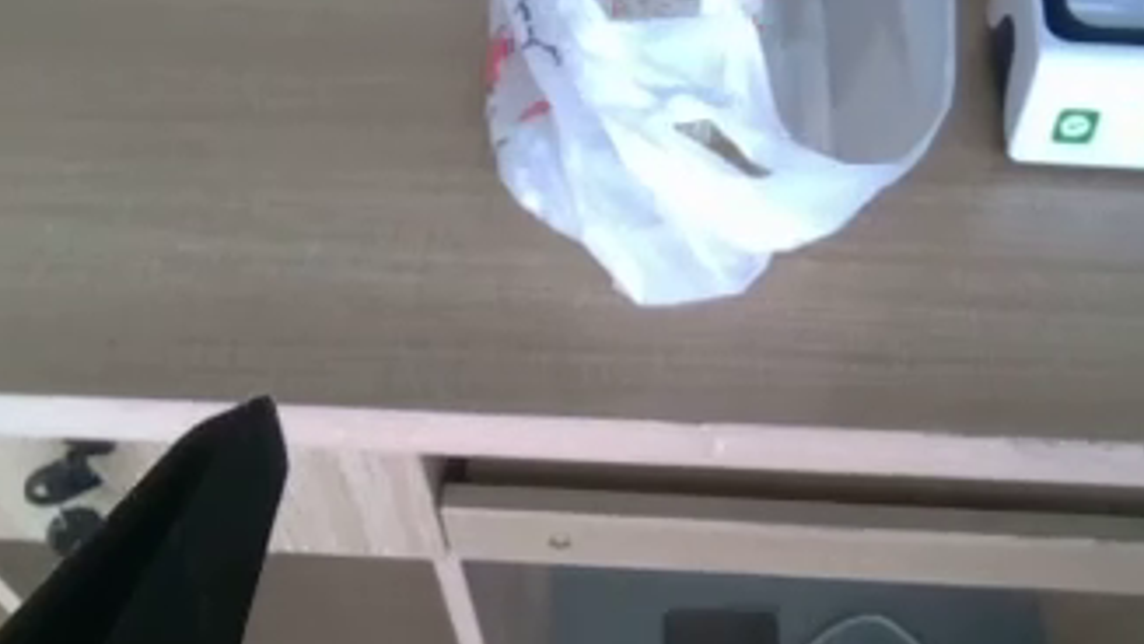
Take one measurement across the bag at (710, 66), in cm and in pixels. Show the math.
True size ≈ 19.7 cm
Endpoints: (488, 66), (953, 66)
Apparent size = 953 - 488 = 465 px
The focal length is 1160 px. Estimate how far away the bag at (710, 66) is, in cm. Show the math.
Distance = focal length * true size / apparent size = 1160 * 19.7 / 465 = 49.1 cm
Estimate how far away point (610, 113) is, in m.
0.377
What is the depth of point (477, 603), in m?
0.660
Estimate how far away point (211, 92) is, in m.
0.533
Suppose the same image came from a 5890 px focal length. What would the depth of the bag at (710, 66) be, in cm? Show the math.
Distance = focal length * true size / apparent size = 5890 * 19.7 / 465 = 249.5 cm
